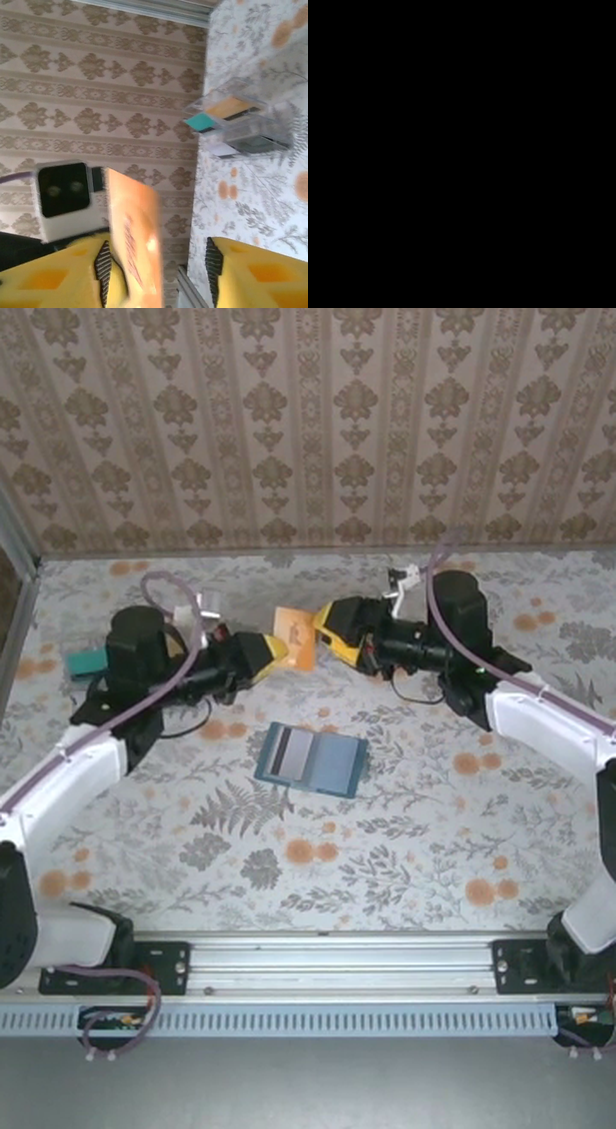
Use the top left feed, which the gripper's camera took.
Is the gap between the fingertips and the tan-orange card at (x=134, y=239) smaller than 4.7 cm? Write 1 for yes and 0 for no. 1
